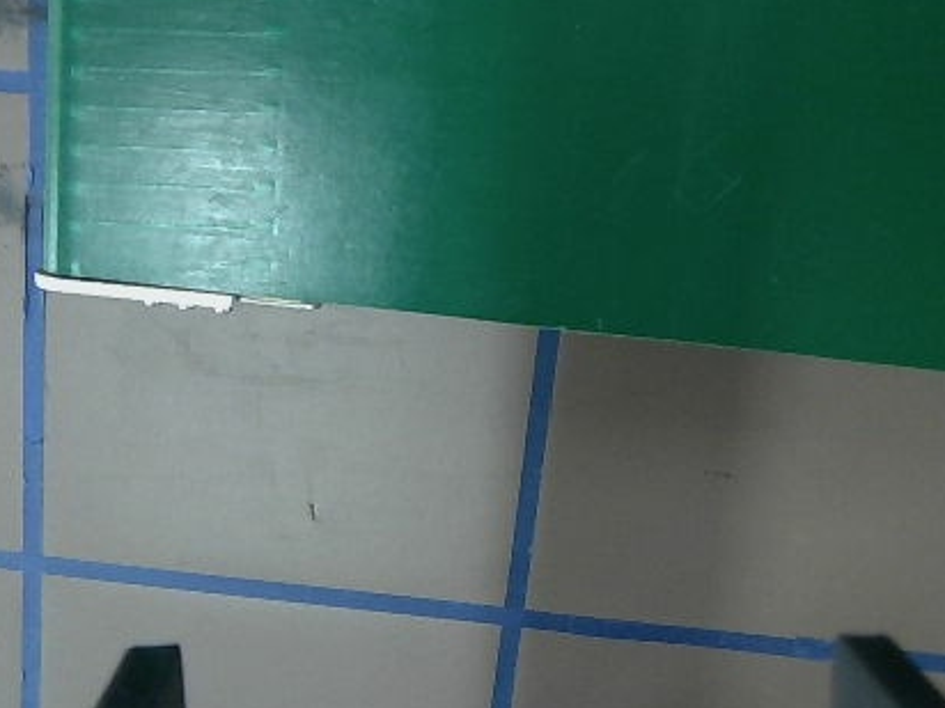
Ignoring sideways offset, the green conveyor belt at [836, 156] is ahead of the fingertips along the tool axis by 24.5 cm.
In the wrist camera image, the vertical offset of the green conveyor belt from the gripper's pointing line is 8.0 cm up.
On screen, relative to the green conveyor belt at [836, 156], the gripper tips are lower.
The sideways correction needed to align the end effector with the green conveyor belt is 14.4 cm right.
